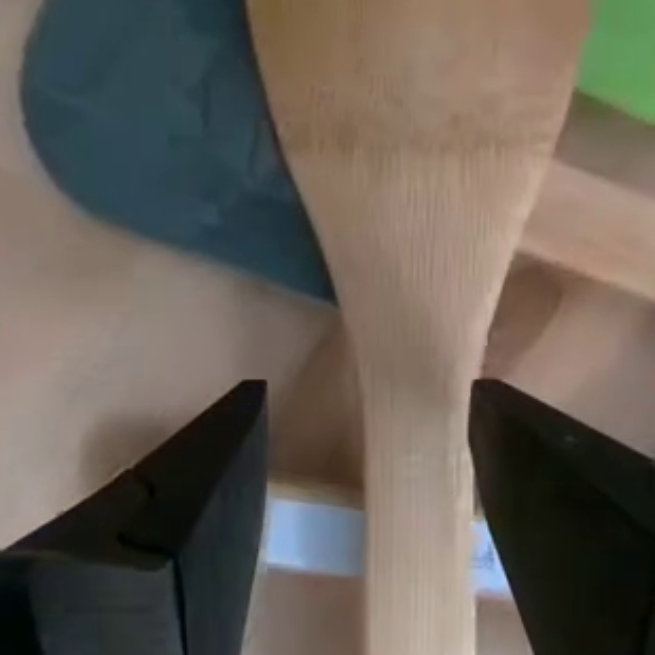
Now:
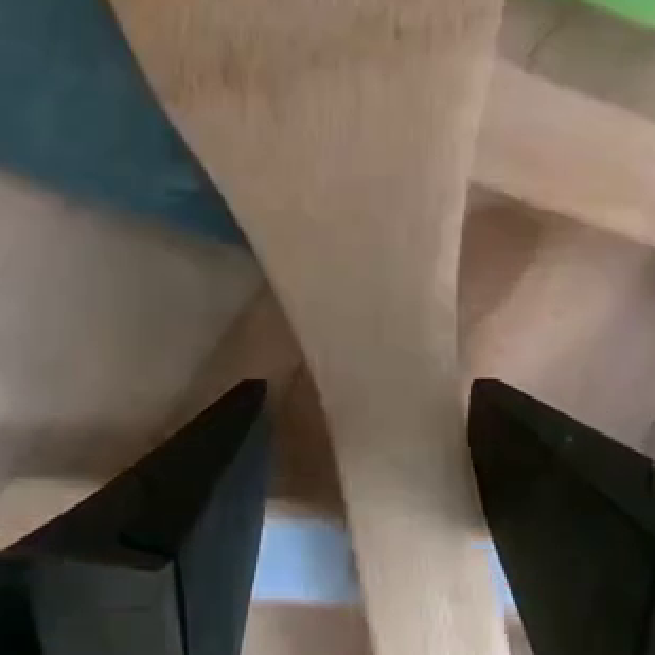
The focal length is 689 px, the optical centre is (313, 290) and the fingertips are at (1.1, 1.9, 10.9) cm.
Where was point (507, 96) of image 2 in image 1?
[543, 183]
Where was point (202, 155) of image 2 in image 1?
[308, 200]
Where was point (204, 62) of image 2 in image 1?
[326, 130]
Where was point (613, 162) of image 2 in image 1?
[627, 237]
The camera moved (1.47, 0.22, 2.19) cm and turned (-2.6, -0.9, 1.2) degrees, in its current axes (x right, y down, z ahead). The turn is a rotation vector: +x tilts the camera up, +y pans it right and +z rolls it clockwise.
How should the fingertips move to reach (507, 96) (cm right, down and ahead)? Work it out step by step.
Match in image 1: (543, 183)
Lens distortion: small
Without the rotation = (543, 183) rotated by (2.6, 0.9, -1.2) degrees = (554, 145)
Shift in y = 145 - 96 = 49 px
Pixels from centre = 145 - 290 = -145 px
Depth = (focal length * move down - pixels from centre * move ahead) / shift = (689 * 0.22 - (-145) * 2.19) / 49 = (151.58 - (-317.55)) / 49 = 469.13 / 49 = 9.6 cm
Right of the camera = (x - centre x) * depth / focal length = (507 - 313) * 9.6 / 689 = 2.7 cm
Down from the camera = (y - centre y) * depth / focal length = (96 - 290) * 9.6 / 689 = -2.7 cm
From the fingertips = (right, down, depth) - fingertips = (2.7, -2.7, 9.6) - (1.1, 1.9, 10.9) = (1.6, -4.6, -1.3) cm
If I closed now, would that point be between the fingertips? no
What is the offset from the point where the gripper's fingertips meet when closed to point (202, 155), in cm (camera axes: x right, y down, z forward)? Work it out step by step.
Match in image 1: (308, 200)
Lens distortion: small
Without the rotation = (308, 200) rotated by (2.6, 0.9, -1.2) degrees = (317, 168)
Shift in x = 317 - 202 = 115 px
Pixels from centre = 317 - 313 = 4 px
Depth = (focal length * move right - pixels from centre * move ahead) / shift = (689 * 1.47 - 4 * 2.19) / 115 = (1012.83 - 8.76) / 115 = 1004.07 / 115 = 8.7 cm
Right of the camera = (x - centre x) * depth / focal length = (202 - 313) * 8.7 / 689 = -1.4 cm
Down from the camera = (y - centre y) * depth / focal length = (155 - 290) * 8.7 / 689 = -1.7 cm
From the fingertips = (right, down, depth) - fingertips = (-1.4, -1.7, 8.7) - (1.1, 1.9, 10.9) = (-2.5, -3.6, -2.2) cm
If I closed now, would that point be between the fingertips? no
